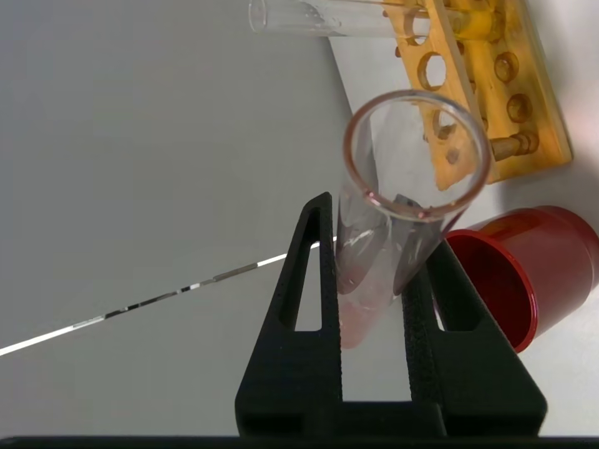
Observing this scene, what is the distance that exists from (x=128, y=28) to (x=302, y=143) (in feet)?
0.627

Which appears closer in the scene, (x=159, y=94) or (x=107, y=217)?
(x=107, y=217)

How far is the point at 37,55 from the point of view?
1.126ft

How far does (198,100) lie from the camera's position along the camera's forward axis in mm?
390

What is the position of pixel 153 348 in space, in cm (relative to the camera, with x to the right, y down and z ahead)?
(-12.3, 10.5, 35.1)

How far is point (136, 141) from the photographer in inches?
14.37

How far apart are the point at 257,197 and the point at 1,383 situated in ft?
0.807

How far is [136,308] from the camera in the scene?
34.9 cm

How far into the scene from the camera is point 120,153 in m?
0.359

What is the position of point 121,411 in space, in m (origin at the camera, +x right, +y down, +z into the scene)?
(-0.143, 0.152, 0.337)

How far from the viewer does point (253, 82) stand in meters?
0.414

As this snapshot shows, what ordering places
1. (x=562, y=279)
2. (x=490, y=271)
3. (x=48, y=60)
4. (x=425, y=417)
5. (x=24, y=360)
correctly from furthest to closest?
(x=48, y=60)
(x=24, y=360)
(x=490, y=271)
(x=562, y=279)
(x=425, y=417)

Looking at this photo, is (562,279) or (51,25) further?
(51,25)

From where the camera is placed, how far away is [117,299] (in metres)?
0.345

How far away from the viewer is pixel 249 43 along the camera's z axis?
417 millimetres

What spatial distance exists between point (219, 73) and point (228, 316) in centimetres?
23.5

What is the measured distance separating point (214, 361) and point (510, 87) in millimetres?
327

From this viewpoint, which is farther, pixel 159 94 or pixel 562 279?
pixel 159 94

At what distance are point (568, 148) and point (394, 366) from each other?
0.290 meters

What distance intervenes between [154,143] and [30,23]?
0.436 feet

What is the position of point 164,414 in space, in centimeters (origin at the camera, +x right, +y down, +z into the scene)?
(-11.3, 16.0, 34.8)

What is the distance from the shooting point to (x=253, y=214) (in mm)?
399

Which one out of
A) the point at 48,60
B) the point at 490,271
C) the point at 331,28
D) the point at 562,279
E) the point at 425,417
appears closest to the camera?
the point at 425,417
